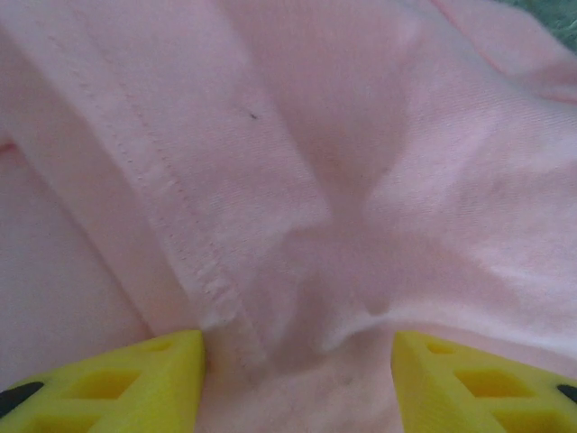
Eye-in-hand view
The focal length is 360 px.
Guess how far point (451, 235) is from the lens.

4.0 inches

Let me know the depth of point (266, 336).

3.9 inches

Q: distance between point (266, 336) and point (269, 260)?

0.8 inches

dist point (472, 247) to point (451, 235)?

0.3 inches

what depth is point (269, 260) at

3.8 inches

Please report the distance between the lens and point (472, 247).

4.0 inches

